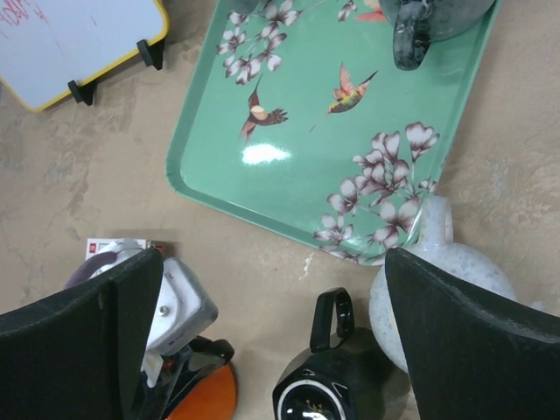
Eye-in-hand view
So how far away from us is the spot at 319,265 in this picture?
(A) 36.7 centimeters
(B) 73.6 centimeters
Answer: A
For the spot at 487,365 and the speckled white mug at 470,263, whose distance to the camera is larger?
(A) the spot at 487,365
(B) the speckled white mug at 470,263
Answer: B
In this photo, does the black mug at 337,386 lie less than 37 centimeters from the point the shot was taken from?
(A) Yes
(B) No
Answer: A
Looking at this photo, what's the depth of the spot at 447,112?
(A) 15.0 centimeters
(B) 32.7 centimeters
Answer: B
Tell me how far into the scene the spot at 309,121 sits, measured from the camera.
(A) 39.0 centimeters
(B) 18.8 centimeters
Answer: A
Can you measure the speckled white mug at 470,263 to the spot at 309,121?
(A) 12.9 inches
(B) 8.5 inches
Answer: B
